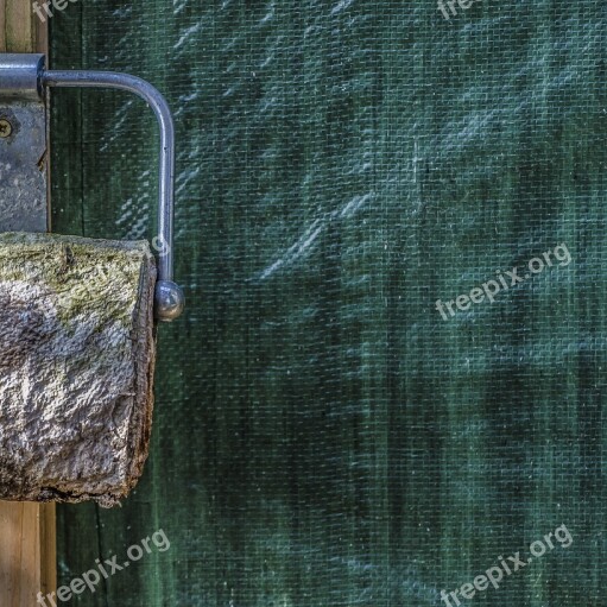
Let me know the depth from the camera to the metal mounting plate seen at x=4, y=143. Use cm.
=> 65.0 centimeters.
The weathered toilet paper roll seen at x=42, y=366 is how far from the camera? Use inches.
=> 23.5 inches.
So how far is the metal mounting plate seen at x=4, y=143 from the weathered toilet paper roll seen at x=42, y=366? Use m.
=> 0.112 meters.
